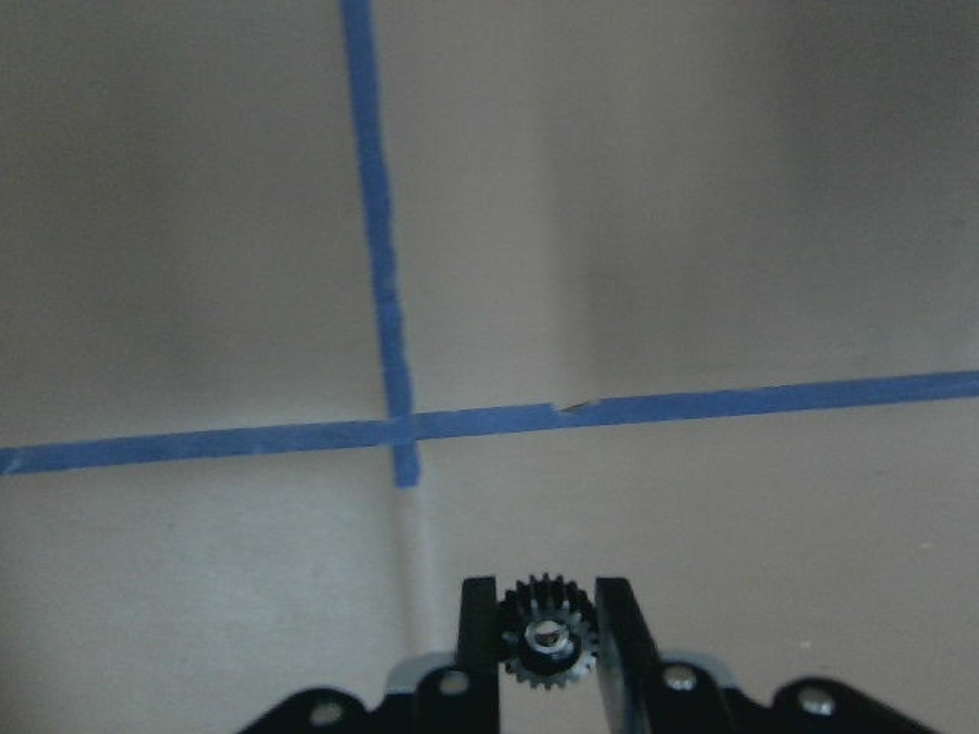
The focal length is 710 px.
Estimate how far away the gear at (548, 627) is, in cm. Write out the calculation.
True size ≈ 2.2 cm
Edge pixels: (543, 575), (554, 683)
Apparent size = √((554 - 543)² + (683 - 575)²) = 109 px
Distance = focal length · true size / apparent size = 710 · 2.2 / 109 = 14.3 cm
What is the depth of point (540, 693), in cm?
27.4
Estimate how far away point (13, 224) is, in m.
0.235
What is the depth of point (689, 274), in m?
0.244
